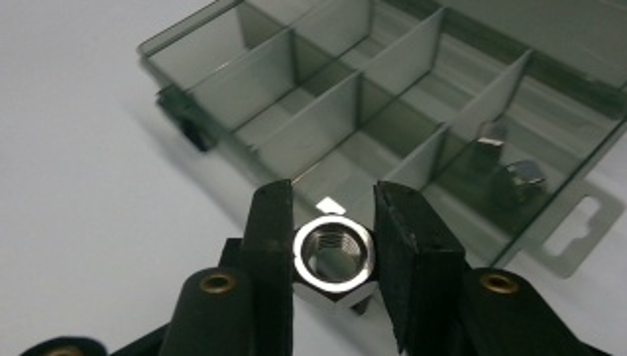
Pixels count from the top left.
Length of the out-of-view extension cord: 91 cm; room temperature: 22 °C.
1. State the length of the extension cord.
The extension cord is 91 cm long.
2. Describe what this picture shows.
A black gripper holds a shiny threaded metal nut in front of a translucent grey compartment box with a couple of metal pieces in it, on a white surface.
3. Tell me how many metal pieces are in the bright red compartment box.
The box is translucent grey, not red; two metal pieces are visible in it.
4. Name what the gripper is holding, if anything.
A shiny metal nut
5. Can you tell me whether point [274, 158] or the smoky grey compartment box located at [293, 81] is closer to the camera?
Going with point [274, 158].
6. Please report the distance between the lens and the white desk located at [28, 181].
Approximately 22.7 cm.
